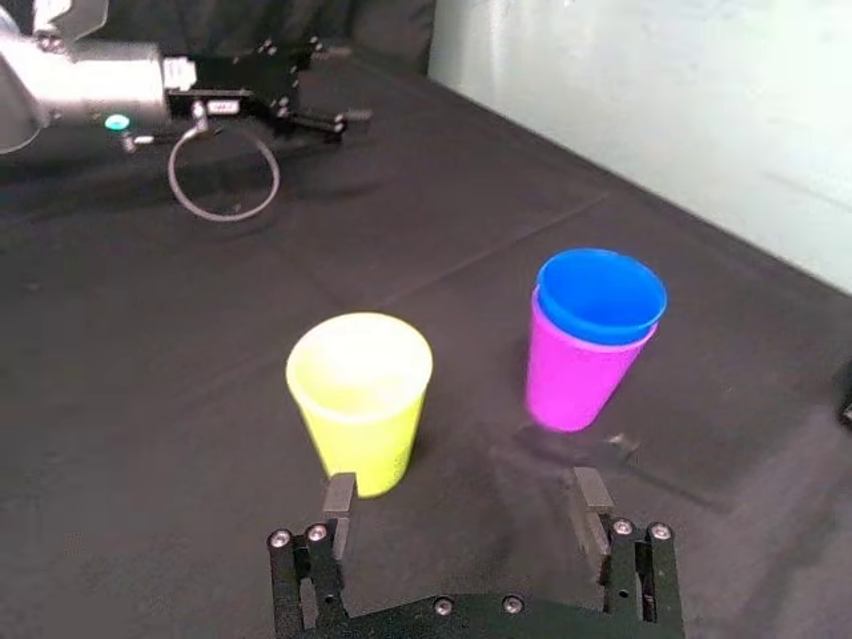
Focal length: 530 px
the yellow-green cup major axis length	3.3 in
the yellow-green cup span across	2.3 in
